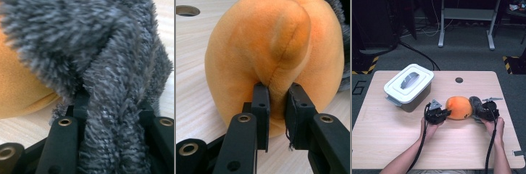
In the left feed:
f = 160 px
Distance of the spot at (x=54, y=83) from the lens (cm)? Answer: Roughly 8.3 centimeters.
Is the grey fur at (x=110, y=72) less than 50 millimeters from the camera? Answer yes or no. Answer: No.
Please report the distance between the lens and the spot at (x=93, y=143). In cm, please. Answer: Roughly 6.6 centimeters.
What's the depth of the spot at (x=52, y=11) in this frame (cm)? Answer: Roughly 6.7 centimeters.
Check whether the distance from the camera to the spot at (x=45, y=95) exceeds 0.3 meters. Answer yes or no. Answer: No.
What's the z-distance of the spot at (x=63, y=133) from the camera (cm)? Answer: Roughly 6.4 centimeters.
